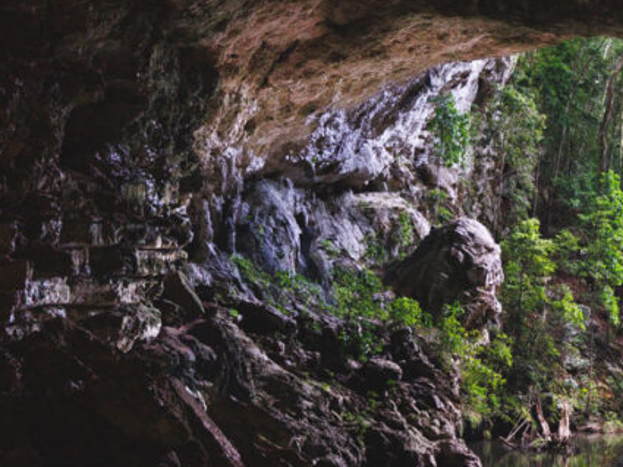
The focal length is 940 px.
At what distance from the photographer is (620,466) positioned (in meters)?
16.8

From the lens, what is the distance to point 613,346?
28.7 metres

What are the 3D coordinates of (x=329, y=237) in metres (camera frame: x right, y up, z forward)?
(0.39, -0.10, 19.40)

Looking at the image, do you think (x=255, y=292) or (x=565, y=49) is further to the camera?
(x=565, y=49)

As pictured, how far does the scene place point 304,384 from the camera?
48.8 feet

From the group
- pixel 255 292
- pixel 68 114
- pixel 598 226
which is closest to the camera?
pixel 68 114

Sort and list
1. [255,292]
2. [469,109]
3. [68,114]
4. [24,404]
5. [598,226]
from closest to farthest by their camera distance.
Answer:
[24,404]
[68,114]
[255,292]
[469,109]
[598,226]

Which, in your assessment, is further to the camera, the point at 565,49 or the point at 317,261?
the point at 565,49

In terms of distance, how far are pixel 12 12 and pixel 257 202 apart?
967cm

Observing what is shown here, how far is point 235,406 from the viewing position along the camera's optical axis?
34.1 feet

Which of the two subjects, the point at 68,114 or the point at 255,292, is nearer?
the point at 68,114

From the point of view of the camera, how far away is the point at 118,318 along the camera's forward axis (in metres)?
9.98

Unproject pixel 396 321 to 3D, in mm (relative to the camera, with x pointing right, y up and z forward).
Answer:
(1697, -1753, 18682)

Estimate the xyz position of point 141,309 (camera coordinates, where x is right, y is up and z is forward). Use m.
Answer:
(-1.82, -0.85, 10.65)

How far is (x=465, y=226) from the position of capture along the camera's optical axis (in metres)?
21.0

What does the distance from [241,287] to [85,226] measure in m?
6.66

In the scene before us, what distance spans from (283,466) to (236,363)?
4.24 metres

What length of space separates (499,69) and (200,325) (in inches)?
517

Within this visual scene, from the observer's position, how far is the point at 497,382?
19.9 m

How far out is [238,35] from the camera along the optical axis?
1067 cm

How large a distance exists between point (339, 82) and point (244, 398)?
460cm

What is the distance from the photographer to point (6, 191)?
8.72m

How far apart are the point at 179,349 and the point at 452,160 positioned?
10.6m
